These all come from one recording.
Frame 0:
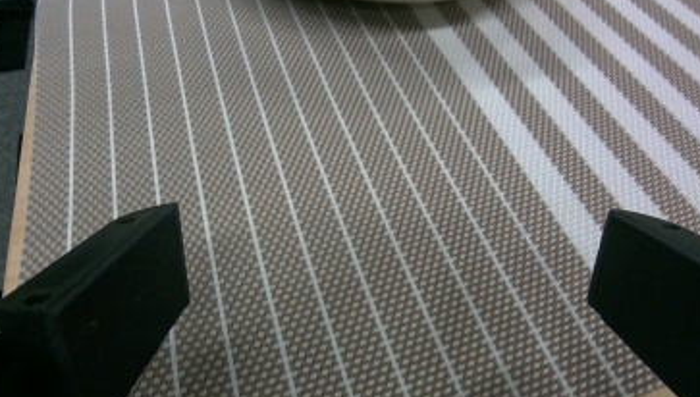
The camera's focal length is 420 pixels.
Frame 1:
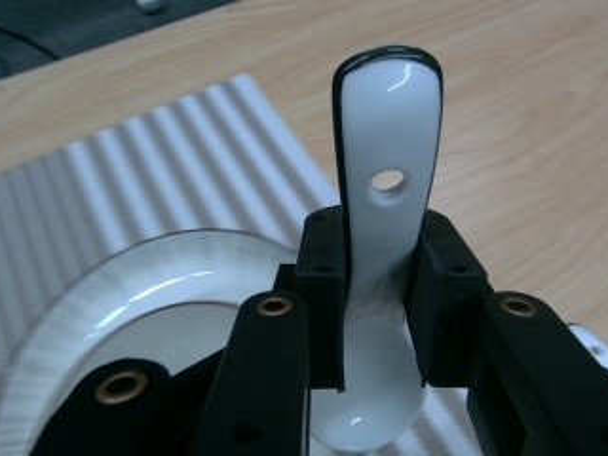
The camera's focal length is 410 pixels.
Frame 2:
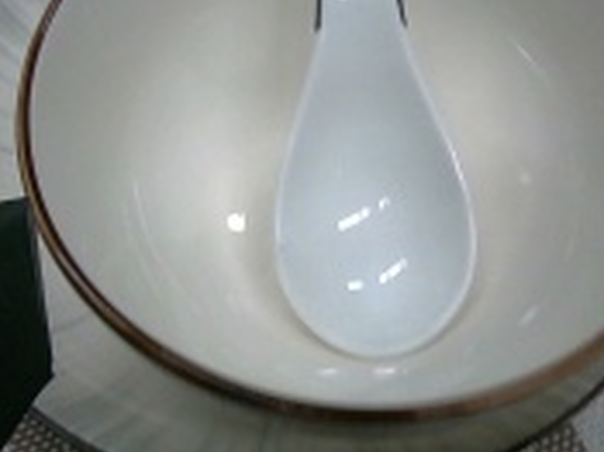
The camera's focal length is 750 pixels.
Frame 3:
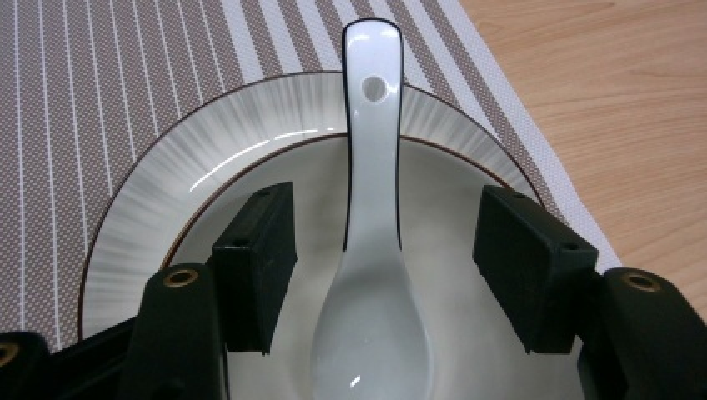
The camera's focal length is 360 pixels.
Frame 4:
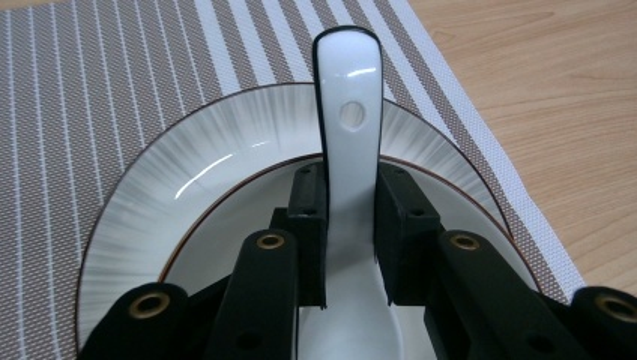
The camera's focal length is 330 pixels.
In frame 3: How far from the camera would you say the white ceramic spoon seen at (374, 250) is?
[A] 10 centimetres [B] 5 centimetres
A
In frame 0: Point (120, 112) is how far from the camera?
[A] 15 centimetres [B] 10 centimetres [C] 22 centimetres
A
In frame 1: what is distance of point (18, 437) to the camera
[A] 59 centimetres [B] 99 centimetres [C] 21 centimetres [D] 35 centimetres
C
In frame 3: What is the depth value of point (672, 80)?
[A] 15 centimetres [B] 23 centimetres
B
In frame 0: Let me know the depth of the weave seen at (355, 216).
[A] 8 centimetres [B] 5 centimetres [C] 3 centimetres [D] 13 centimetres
D
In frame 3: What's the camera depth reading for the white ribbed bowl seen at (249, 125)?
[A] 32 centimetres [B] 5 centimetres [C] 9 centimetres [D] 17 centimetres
D
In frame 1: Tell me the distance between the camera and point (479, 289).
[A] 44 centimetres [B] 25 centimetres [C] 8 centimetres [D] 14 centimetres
C
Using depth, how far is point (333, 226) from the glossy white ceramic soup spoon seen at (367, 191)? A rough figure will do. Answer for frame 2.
1 centimetre.
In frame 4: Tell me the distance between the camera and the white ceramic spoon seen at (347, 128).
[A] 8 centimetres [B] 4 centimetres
A
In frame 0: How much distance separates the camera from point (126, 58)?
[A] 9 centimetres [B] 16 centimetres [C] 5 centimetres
B
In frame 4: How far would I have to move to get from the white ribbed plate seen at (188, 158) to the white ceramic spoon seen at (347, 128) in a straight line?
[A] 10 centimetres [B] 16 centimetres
A
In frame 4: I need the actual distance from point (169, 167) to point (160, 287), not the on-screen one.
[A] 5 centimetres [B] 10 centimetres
B
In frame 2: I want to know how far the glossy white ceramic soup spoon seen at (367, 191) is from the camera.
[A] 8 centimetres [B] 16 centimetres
B
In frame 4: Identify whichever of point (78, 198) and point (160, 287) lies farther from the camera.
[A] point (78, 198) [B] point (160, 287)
A
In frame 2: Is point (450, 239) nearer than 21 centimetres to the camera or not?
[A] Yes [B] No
A
